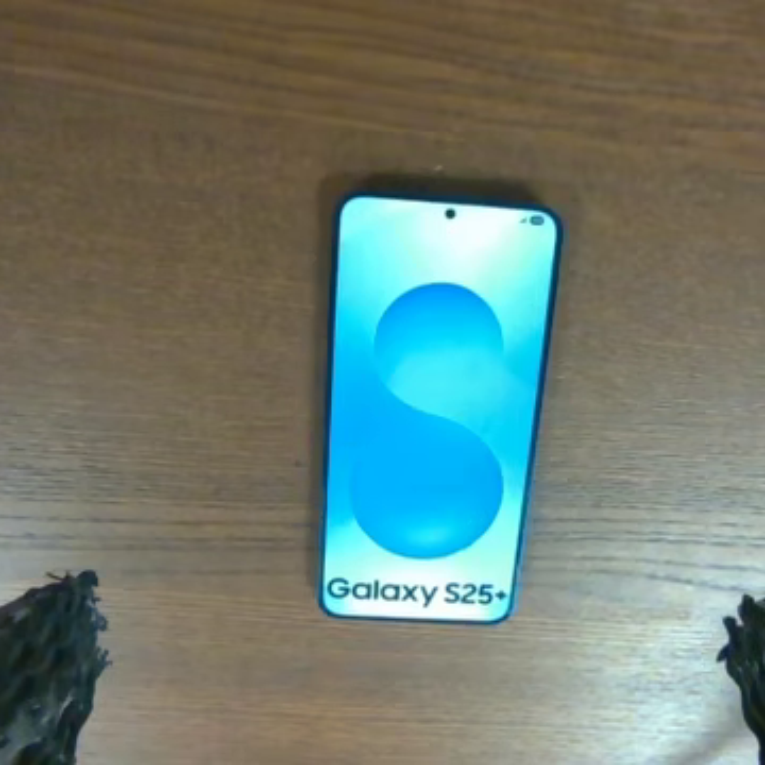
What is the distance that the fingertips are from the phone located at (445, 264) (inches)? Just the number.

6.0

